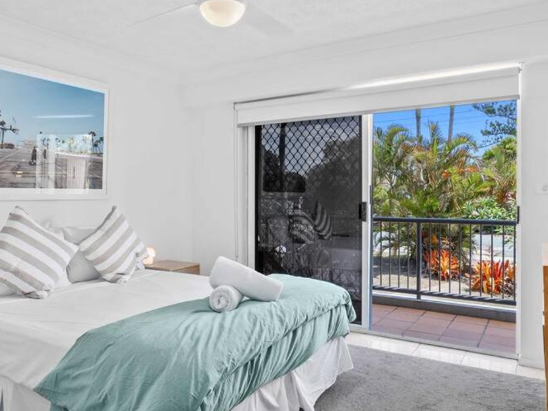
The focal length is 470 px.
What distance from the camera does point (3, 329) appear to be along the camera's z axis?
225cm

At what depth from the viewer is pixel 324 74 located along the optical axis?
166 inches

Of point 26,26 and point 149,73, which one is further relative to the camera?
point 149,73

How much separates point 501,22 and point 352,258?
7.16ft

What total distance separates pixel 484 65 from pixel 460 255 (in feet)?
8.66

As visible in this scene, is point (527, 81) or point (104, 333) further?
point (527, 81)

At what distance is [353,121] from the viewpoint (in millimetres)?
4352

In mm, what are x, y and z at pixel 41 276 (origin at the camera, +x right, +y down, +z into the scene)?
(-1486, 456, 2937)

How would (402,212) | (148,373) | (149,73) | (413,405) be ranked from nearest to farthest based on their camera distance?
(148,373) < (413,405) < (149,73) < (402,212)

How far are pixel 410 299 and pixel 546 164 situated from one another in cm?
243

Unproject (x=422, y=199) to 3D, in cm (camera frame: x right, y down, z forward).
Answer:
(192, -8, 628)

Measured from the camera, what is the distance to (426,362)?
357 cm

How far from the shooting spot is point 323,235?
4.56 meters

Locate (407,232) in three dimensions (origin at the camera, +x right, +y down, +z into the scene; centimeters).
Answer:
(156, 32, 567)

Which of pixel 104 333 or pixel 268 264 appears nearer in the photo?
pixel 104 333

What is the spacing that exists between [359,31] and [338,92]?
1.84ft

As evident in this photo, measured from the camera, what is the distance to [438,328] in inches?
182

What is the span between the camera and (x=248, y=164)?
493 cm

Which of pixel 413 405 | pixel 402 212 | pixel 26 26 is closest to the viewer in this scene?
pixel 413 405

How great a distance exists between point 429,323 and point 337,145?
2.00 metres

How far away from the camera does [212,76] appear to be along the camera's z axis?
4.82 metres

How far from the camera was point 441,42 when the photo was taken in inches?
147

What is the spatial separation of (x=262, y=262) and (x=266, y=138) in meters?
1.29
